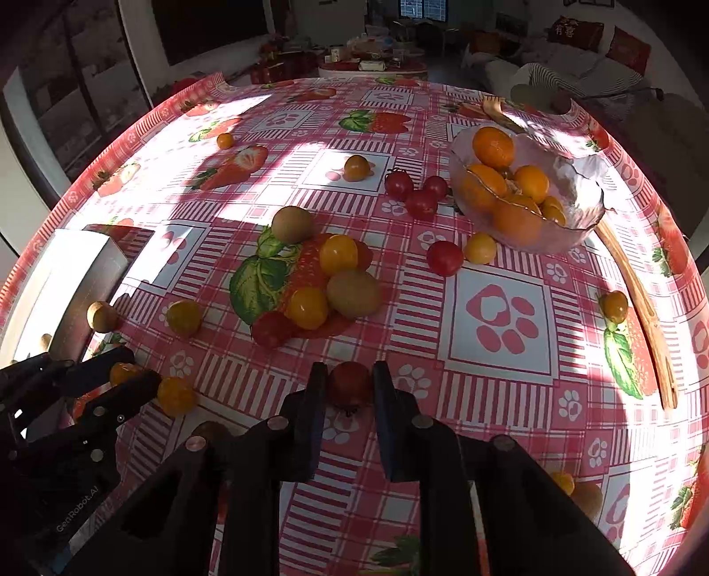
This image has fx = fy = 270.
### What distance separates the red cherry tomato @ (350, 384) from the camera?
about 11.2 centimetres

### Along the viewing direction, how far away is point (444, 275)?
about 14.9 centimetres

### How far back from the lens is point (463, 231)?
about 17.3 centimetres

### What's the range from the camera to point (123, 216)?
about 22.8 centimetres

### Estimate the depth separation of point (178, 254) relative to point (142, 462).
about 7.8 centimetres

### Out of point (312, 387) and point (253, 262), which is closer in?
point (312, 387)

